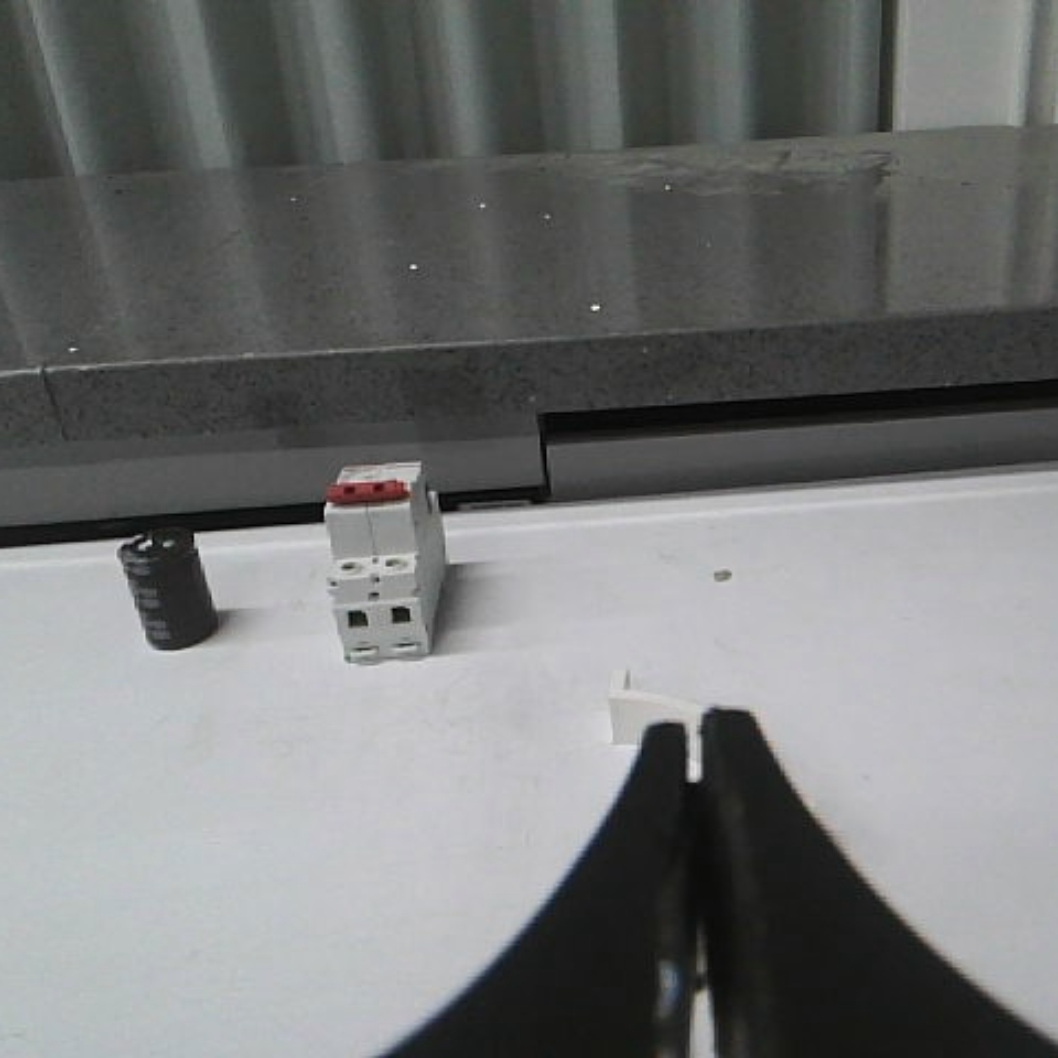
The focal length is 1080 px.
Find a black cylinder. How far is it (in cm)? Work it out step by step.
Position in the image: (170, 589)
Edge pixels: (151, 533), (186, 647)
Span in the image = √((186 − 151)² + (647 − 533)²) = 119 px
Actual span ≈ 5.2 cm
Distance = focal length × actual span / span in the image = 1080 × 5.2 / 119 = 47.2 cm
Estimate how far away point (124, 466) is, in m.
0.560
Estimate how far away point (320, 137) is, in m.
1.032
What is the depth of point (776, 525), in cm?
55.8
